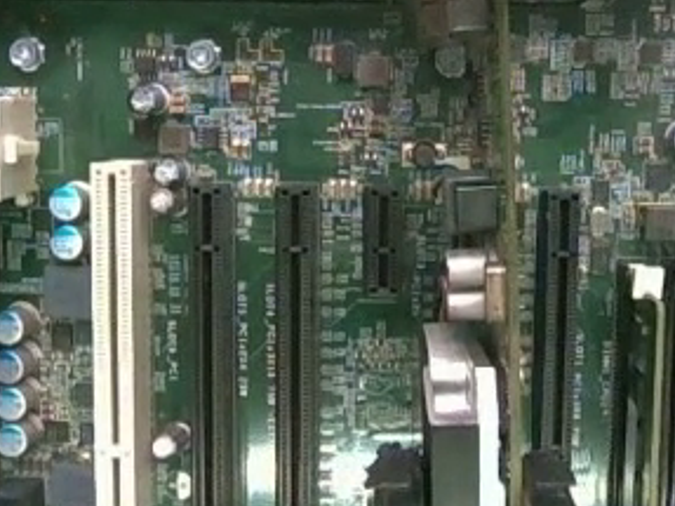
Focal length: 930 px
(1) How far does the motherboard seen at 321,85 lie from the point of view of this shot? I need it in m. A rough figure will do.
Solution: Close to 0.22 m.
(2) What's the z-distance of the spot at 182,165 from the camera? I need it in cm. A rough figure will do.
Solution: Around 22 cm.
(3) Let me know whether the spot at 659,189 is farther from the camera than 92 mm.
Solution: yes
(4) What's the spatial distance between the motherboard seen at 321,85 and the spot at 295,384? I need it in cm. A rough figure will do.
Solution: Around 7 cm, point to point.
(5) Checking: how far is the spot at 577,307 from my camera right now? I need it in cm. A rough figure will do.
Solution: Somewhere near 22 cm.
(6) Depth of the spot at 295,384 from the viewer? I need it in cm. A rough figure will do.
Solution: That's 23 cm.
